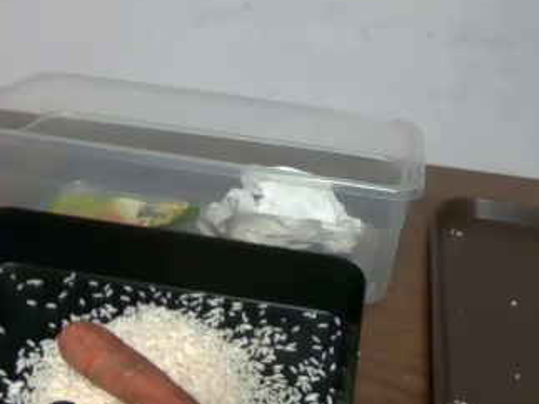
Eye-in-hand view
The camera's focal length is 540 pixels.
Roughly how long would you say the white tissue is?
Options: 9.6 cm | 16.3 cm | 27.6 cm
9.6 cm
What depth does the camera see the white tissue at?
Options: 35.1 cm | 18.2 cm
35.1 cm
